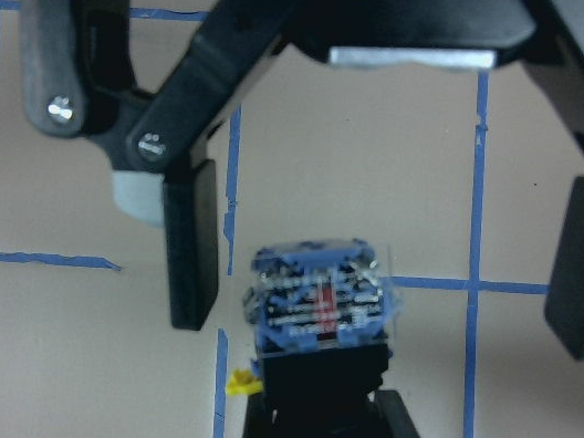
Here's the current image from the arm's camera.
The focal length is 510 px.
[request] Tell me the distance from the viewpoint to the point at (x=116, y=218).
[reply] 490 mm
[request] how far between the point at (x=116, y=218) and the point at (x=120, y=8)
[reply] 394 mm
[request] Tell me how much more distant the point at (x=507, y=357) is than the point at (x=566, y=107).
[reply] 385 mm
